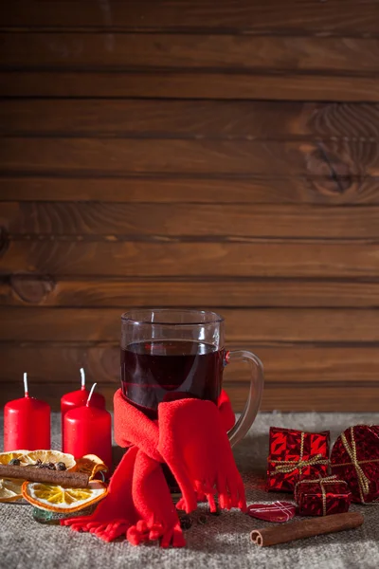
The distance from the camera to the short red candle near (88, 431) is 888 mm.
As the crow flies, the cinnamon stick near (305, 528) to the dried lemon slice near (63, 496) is 184 mm.
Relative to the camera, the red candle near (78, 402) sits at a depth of 926 mm.
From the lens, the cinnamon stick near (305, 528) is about 773 mm away.
